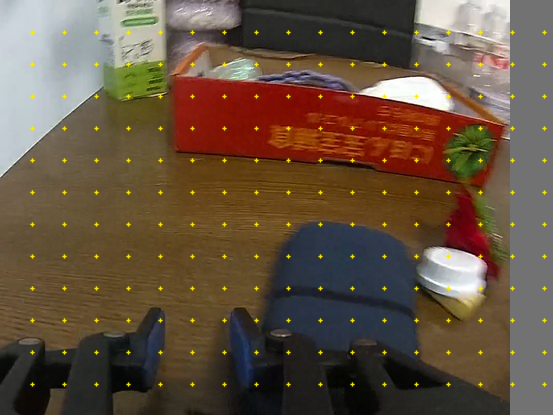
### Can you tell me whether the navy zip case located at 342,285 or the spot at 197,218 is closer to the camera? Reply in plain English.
That would be the navy zip case located at 342,285.

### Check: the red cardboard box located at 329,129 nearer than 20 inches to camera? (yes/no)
Yes

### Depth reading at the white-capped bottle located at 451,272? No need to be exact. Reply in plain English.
It's roughly 8 inches from the lens.

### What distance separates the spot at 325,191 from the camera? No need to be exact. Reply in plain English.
It's about 12 inches away.

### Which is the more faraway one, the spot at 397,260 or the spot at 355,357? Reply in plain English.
I'd go with the spot at 397,260.

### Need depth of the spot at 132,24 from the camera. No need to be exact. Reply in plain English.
About 18 inches.

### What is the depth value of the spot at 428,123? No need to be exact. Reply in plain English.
Looks like 13 inches.

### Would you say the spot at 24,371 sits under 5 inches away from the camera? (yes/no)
Yes

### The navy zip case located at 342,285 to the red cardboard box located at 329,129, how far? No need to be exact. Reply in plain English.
I'd say 8 inches.

